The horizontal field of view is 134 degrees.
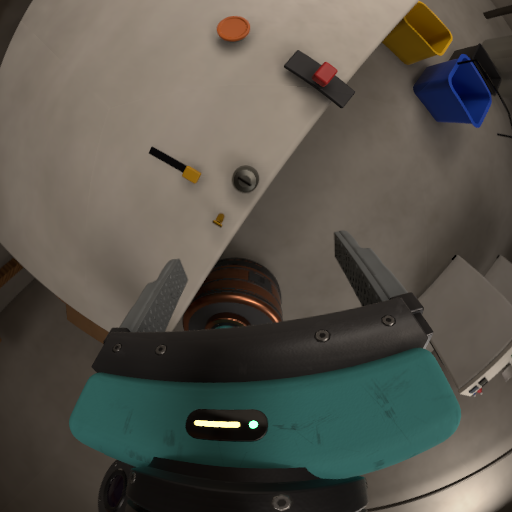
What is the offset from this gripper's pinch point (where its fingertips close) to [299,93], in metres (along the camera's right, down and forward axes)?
(0.085, -0.318, 0.185)

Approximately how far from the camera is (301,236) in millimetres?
1357

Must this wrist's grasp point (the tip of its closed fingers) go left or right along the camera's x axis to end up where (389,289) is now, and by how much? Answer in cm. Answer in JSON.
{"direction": "right", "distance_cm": 5.7}

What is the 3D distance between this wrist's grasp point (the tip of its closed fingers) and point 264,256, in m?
1.280

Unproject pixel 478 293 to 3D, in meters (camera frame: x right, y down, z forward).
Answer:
(1.724, 0.291, 1.040)

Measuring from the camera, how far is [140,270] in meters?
0.545

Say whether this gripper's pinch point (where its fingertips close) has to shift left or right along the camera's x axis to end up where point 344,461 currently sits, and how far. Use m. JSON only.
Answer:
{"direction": "right", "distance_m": 0.017}

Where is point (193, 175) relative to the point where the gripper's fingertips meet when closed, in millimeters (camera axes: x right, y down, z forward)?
(-126, -163, 255)

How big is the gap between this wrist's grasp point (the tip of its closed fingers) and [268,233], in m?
1.210

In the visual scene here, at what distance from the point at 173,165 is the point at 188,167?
0.041 m

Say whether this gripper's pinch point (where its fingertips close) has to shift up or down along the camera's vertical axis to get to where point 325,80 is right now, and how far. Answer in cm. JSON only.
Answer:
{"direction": "up", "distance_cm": 30.4}

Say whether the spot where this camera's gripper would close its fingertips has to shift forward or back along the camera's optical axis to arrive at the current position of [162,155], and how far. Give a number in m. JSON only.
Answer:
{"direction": "forward", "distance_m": 0.246}

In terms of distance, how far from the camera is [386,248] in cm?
138.2

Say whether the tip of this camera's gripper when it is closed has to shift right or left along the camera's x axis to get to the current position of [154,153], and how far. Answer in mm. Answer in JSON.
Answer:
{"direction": "left", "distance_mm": 217}

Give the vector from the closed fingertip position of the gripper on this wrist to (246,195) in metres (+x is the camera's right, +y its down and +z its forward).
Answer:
(-0.020, -0.128, 0.293)

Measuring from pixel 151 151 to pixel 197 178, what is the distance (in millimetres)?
126

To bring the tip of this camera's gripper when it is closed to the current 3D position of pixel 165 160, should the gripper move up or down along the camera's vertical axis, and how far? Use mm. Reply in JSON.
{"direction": "up", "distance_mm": 203}

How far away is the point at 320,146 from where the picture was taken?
1.083m

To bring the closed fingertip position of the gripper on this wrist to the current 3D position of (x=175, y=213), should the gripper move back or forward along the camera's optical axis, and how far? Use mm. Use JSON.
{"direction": "forward", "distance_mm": 313}
